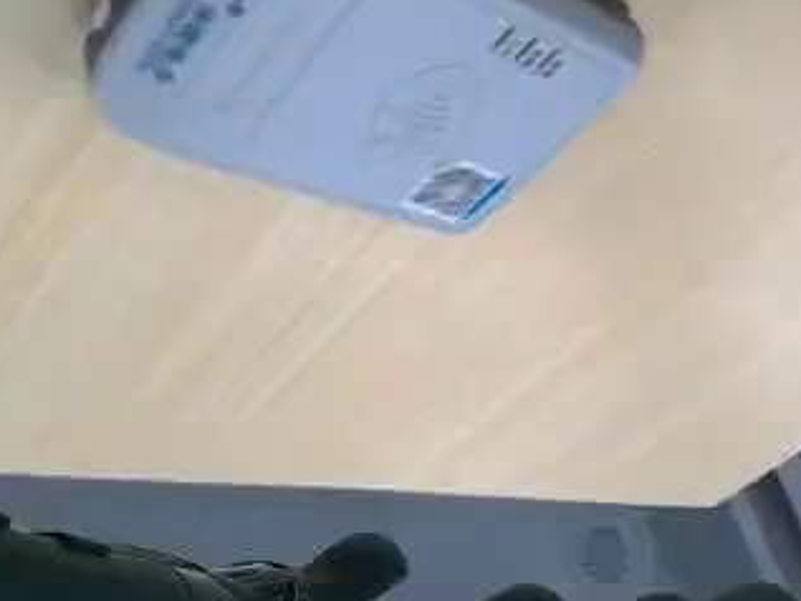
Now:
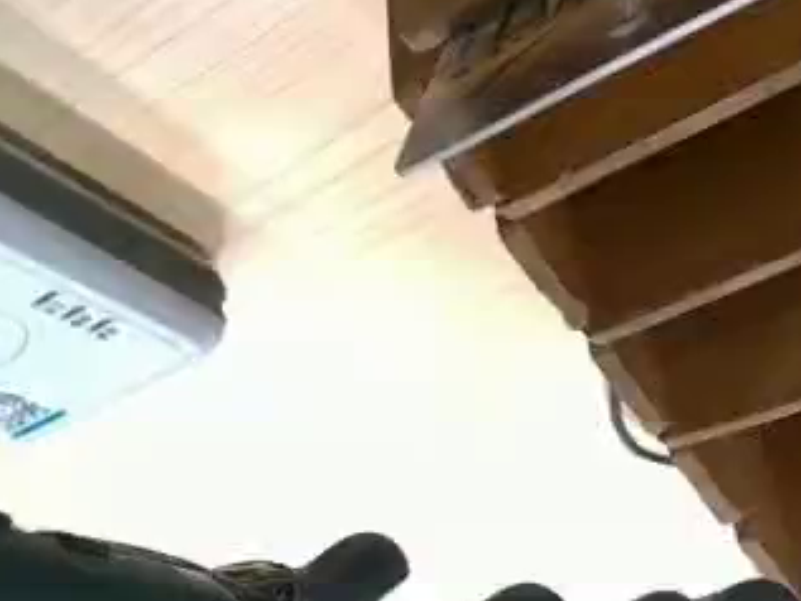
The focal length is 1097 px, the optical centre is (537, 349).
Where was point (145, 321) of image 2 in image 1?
[587, 45]
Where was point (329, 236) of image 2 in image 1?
out of view
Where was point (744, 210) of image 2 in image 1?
out of view
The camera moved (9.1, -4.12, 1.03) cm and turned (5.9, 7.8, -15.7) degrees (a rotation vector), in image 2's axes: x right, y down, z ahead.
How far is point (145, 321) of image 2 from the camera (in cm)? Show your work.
Same point in image 1: (587, 45)
Lens distortion: small
With the camera's turn undone = (587, 45) rotated by (-5.9, -7.8, 15.7) degrees = (503, 167)
Parallax in x = 503 − 145 = 358 px
Pixels from centre = 503 − 537 = -34 px
Depth = (focal length × move right − pixels from centre × move ahead) ÷ parallax = (1097 × 9.1 − (-34) × 1.03) ÷ 358 = (9982.7 − (-35.02)) ÷ 358 = 10017.72 ÷ 358 = 28.0 cm
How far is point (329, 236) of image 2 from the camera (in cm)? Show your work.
Same point in image 1: out of view, so can't triangulate
Depth by eye ≈ 30.6 cm
